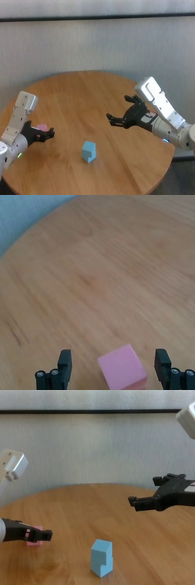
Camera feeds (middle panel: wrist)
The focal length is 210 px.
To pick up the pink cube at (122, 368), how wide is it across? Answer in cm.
About 3.0 cm.

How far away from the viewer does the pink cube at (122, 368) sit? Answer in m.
The pink cube at (122, 368) sits about 0.165 m away.

